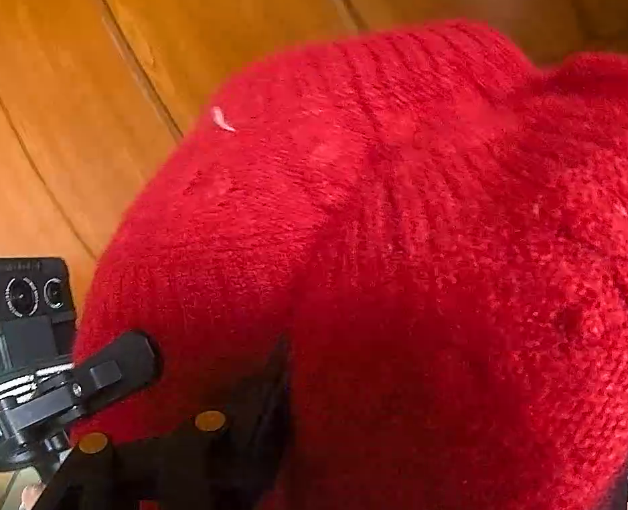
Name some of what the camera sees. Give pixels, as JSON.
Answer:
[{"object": "red knitted sweater", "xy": [459, 264]}]

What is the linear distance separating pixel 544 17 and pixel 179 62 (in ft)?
2.106

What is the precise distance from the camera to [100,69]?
0.674 m

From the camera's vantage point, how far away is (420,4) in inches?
21.77

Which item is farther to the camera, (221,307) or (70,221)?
(70,221)

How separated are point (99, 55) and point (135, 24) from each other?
104mm

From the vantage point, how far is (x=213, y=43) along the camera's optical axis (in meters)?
0.634

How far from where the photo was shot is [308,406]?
92 mm

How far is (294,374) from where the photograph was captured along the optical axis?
9.8 cm

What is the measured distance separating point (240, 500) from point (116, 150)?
83.7 cm

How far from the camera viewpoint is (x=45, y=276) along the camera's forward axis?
169 millimetres

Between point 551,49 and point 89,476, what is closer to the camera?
point 89,476

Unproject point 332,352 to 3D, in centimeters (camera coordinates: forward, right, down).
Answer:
(9.7, 0.4, 2.3)

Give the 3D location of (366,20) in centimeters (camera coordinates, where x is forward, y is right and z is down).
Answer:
(58.4, 7.2, -37.8)

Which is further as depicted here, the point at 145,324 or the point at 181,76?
the point at 181,76

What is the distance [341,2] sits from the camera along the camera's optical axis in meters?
0.574

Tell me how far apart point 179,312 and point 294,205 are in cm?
5.3

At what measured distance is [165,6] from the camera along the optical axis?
603 millimetres
